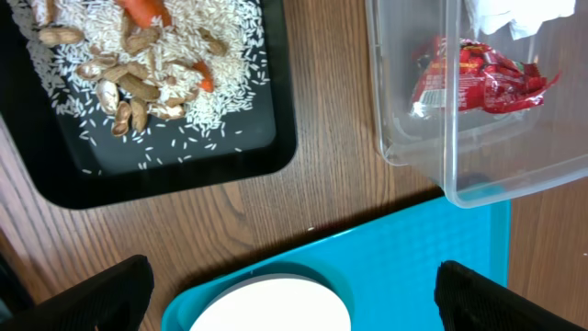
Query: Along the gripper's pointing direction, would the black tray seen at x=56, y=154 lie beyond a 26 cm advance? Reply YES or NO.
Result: NO
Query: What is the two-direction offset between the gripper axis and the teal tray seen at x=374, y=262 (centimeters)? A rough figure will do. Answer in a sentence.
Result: You'd move 9 cm to the right and 18 cm down.
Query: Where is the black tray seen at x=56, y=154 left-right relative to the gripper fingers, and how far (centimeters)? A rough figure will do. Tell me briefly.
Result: Looks like 18 cm to the left.
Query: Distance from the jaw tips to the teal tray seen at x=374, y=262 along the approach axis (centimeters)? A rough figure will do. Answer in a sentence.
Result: It's 19 cm.
